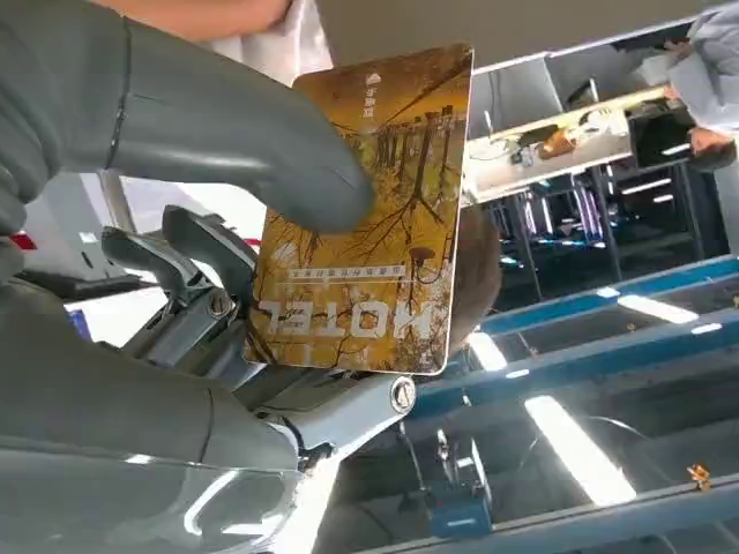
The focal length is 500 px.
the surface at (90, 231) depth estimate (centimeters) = 134.3
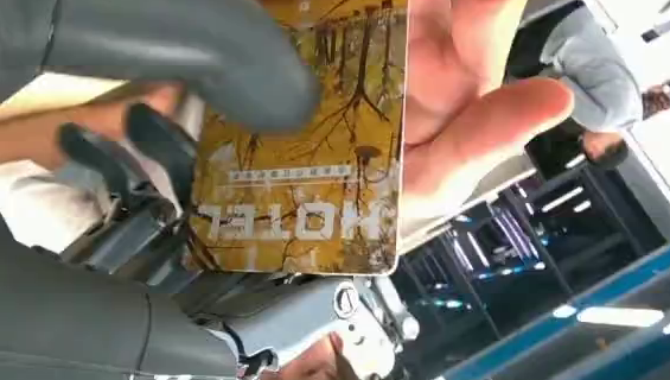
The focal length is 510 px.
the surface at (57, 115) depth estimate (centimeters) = 57.9
